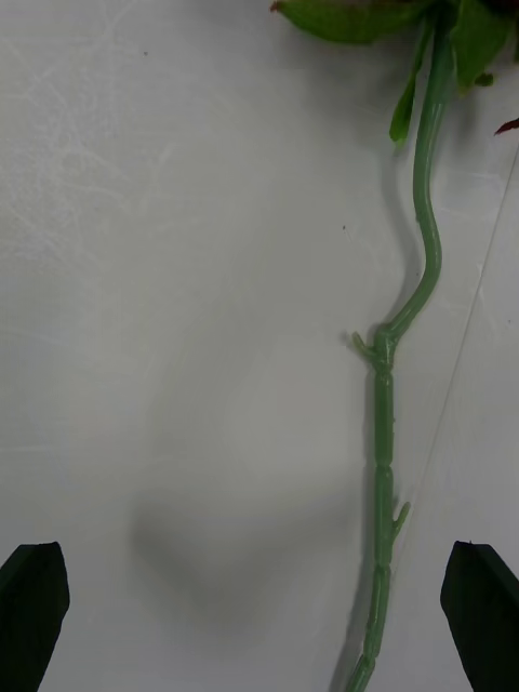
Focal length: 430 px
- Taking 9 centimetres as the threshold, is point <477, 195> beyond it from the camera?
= Yes
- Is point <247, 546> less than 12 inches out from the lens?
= Yes
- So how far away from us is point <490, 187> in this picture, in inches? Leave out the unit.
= 5
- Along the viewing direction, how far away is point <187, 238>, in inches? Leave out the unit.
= 5
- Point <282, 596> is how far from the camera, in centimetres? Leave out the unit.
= 14
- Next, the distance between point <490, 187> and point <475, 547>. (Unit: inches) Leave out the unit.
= 4
